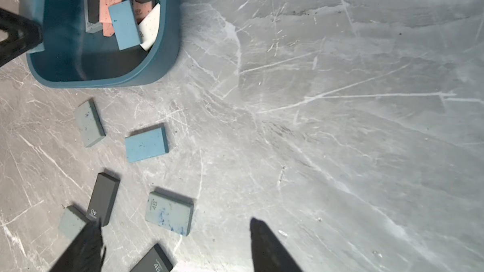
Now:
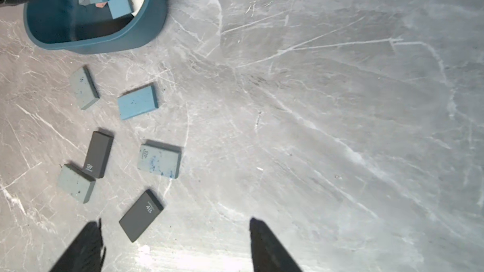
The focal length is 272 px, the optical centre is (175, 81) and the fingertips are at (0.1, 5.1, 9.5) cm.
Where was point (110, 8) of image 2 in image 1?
[118, 39]
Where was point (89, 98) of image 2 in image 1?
[94, 135]
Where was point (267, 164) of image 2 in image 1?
[291, 229]
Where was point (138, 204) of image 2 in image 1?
[145, 260]
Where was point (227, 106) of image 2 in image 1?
[245, 157]
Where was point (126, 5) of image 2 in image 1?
[135, 36]
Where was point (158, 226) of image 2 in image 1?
out of view
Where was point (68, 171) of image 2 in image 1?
[71, 215]
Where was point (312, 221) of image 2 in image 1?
out of view
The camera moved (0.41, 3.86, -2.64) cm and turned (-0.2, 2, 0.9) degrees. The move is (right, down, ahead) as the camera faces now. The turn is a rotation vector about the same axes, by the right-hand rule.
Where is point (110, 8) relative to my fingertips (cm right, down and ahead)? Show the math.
In image 1: (118, 39)
Lens distortion: small, but non-square pixels can throw off triangulation
Depth by eye: about 31.2 cm
Right of the camera: about -7.4 cm
Down from the camera: about -7.9 cm
Offset = (right, down, depth) - fingertips = (-7.4, -7.9, 31.2) - (0.1, 5.1, 9.5) = (-7.5, -13.0, 21.7) cm
Between the fingers? no
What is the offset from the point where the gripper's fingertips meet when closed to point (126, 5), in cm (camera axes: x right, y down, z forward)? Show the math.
In image 1: (135, 36)
Lens distortion: small
With the camera's turn undone = (135, 36) rotated by (0.2, -2, -0.9) degrees = (125, 35)
Parallax in y = 35 - 5 = 30 px
Pixels from centre = 35 - 81 = -46 px
Depth = (focal length * move down - pixels from centre * move ahead) / parallax = (272 * 3.86 - (-46) * (-2.64)) / 30 = (1049.92 - 121.44) / 30 = 928.48 / 30 = 30.9 cm
Right of the camera: about -5.6 cm
Down from the camera: about -8.1 cm
Offset = (right, down, depth) - fingertips = (-5.6, -8.1, 30.9) - (0.1, 5.1, 9.5) = (-5.7, -13.2, 21.4) cm
Between the fingers? no
